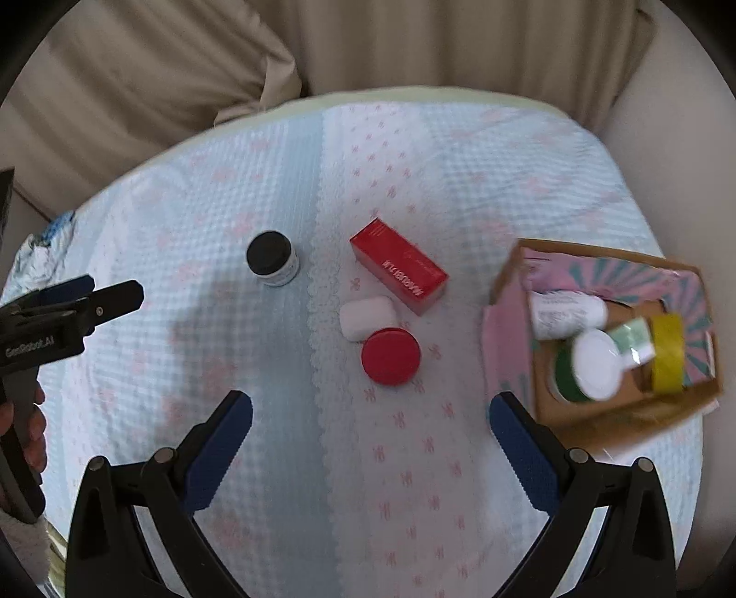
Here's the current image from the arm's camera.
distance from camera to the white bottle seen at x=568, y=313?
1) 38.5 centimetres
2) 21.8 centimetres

2

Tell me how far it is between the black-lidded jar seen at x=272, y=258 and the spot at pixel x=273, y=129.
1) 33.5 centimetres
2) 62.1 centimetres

1

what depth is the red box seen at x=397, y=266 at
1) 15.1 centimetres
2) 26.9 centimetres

2

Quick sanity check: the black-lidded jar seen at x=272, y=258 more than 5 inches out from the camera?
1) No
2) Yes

2

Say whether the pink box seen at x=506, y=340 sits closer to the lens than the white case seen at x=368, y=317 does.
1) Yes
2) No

1

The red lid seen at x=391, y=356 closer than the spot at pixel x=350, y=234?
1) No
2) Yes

2

